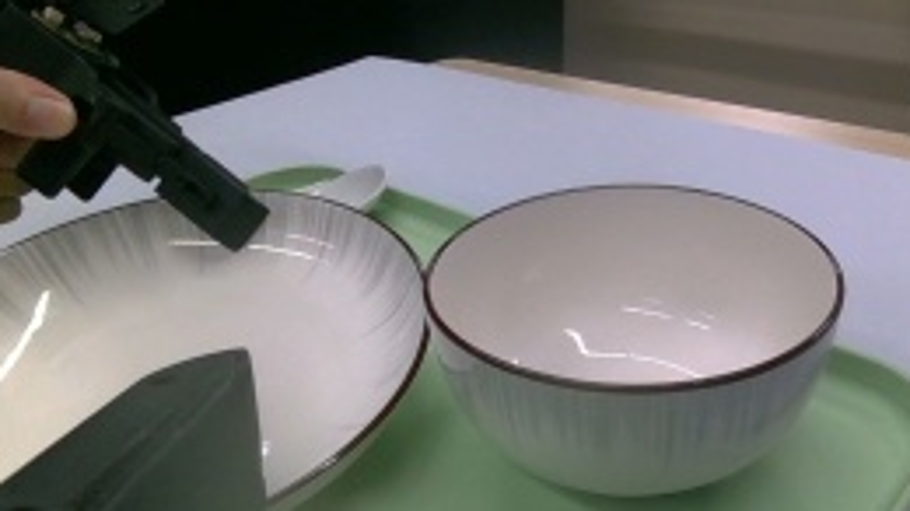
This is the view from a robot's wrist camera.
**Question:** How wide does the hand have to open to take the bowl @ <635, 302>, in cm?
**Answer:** ~10.2 centimeters

